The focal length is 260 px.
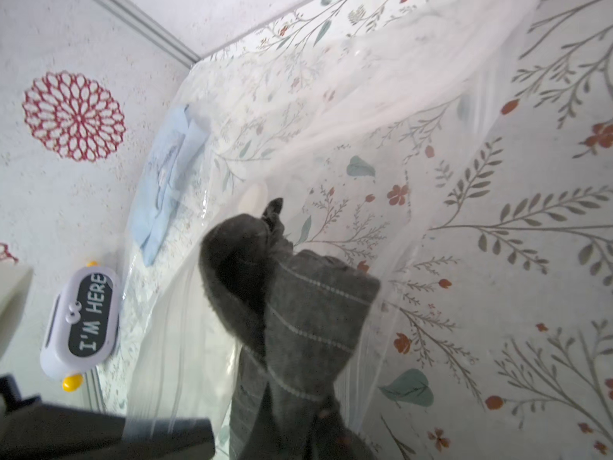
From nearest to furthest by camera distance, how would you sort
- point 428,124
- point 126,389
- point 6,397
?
point 6,397
point 428,124
point 126,389

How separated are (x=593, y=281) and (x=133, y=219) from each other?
78.3cm

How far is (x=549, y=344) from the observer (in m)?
0.14

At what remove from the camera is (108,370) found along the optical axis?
1.739 feet

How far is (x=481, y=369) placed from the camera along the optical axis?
152 millimetres

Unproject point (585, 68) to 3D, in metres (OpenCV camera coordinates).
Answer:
(0.158, -0.085, 0.151)

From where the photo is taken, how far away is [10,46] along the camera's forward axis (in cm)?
45.6

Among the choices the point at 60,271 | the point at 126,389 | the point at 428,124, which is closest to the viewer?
the point at 428,124

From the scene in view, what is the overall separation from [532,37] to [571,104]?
2.12 inches

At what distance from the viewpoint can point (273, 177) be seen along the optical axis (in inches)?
12.39

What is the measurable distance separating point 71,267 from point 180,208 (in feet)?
1.18

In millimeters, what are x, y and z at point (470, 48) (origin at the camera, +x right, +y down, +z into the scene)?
(121, -126, 195)

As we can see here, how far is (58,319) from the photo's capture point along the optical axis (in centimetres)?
48.6

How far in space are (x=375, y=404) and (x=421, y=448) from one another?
33 mm

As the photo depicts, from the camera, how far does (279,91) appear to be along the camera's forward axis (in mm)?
347

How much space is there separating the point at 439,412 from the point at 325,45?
1.129ft

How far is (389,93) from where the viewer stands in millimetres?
232

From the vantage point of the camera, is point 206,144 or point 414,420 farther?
point 206,144

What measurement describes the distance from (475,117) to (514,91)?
2.4cm

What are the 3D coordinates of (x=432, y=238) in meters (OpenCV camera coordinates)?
(0.087, 0.005, 0.183)

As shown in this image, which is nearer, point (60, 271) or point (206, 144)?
point (206, 144)

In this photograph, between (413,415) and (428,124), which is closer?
(413,415)

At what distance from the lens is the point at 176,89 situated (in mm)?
664
